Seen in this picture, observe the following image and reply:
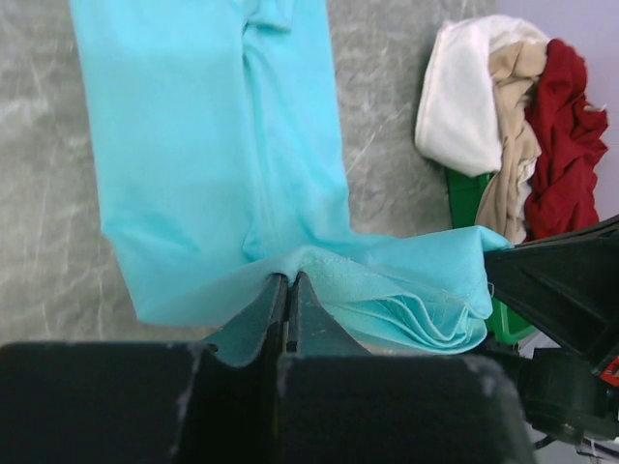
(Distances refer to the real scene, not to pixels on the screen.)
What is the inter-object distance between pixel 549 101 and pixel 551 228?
0.16 metres

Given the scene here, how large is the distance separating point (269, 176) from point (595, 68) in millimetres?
528

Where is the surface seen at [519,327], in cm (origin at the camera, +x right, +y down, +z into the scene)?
(24.9, 10.9, 44.1)

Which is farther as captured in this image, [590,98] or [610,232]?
[590,98]

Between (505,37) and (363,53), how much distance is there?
18.8 cm

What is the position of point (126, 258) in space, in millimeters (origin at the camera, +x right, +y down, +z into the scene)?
(-123, 16, 255)

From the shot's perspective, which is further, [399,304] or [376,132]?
[376,132]

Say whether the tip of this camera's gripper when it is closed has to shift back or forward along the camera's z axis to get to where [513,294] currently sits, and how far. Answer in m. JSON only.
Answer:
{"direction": "forward", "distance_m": 0.072}

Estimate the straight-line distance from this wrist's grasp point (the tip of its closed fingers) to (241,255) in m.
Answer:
0.16

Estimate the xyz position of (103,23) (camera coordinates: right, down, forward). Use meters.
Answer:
(-0.140, -0.145, 0.258)

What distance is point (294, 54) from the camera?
347 mm

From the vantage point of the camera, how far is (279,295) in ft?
0.37

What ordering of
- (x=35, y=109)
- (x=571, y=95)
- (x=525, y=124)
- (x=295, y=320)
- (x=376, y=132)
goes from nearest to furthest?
(x=295, y=320)
(x=35, y=109)
(x=376, y=132)
(x=525, y=124)
(x=571, y=95)

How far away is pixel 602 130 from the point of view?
20.27 inches

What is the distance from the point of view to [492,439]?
0.095 feet

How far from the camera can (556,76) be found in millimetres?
469

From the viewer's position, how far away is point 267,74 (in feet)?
1.07

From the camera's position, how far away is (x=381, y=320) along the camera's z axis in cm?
17.0

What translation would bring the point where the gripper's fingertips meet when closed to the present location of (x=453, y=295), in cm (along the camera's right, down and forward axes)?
(7.7, 1.2, 3.5)

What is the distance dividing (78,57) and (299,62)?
0.594 feet

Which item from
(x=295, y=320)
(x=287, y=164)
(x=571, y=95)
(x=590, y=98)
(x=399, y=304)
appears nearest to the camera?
(x=295, y=320)

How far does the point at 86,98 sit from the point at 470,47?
1.259 feet

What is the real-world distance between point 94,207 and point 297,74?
0.688ft

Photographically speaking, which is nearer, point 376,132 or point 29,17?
point 29,17

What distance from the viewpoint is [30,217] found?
0.748ft

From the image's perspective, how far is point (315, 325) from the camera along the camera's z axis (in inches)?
3.60

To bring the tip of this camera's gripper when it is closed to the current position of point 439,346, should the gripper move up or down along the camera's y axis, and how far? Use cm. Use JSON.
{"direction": "down", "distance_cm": 3.4}
